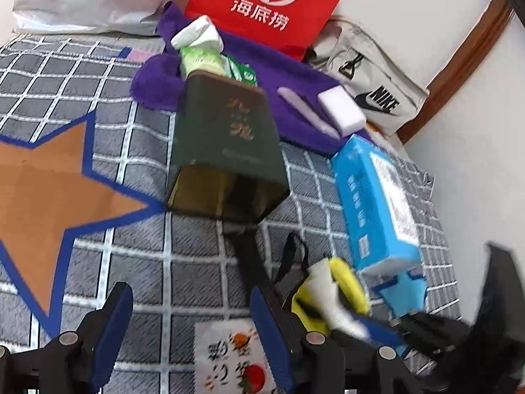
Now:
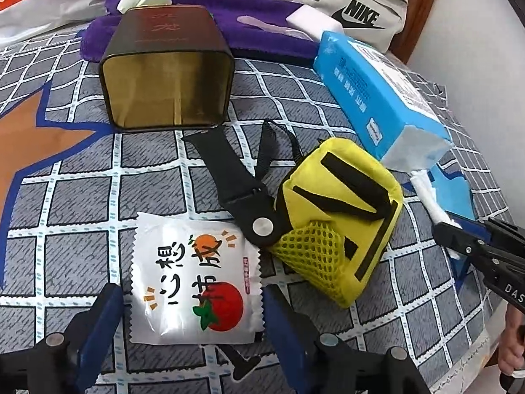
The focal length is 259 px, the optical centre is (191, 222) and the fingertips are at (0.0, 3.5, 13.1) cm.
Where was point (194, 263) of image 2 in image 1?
[235, 355]
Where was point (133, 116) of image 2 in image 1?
[182, 199]
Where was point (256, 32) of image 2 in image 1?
[296, 123]
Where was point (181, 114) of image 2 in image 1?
[222, 206]
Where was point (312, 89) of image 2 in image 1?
[325, 188]
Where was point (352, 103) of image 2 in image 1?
[354, 213]
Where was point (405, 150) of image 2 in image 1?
[383, 267]
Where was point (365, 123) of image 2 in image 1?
[359, 236]
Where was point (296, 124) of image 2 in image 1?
[307, 229]
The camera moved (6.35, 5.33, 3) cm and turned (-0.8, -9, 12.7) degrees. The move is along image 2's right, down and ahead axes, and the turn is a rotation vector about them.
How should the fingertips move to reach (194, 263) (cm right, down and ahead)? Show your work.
Same point in image 1: (235, 355)
Lens distortion: too large to triangulate
Depth ~ 12.1 cm
Right of the camera = (x - centre x) * depth / focal length = (194 - 191) * 12.1 / 259 = 0.1 cm
Down from the camera = (y - centre y) * depth / focal length = (263 - 222) * 12.1 / 259 = 1.9 cm
Offset = (right, down, depth) - fingertips = (0.1, 1.9, 12.1) - (0.0, 3.5, 13.1) = (0.1, -1.6, -1.0) cm
Between the fingers? maybe
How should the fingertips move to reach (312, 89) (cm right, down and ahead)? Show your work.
Same point in image 1: (325, 188)
Lens distortion: too large to triangulate
Depth ~ 21.6 cm
Right of the camera ~ 12.2 cm
Down from the camera ~ -13.4 cm
Offset = (right, down, depth) - fingertips = (12.2, -13.4, 21.6) - (0.0, 3.5, 13.1) = (12.2, -16.9, 8.5) cm
Between the fingers? no
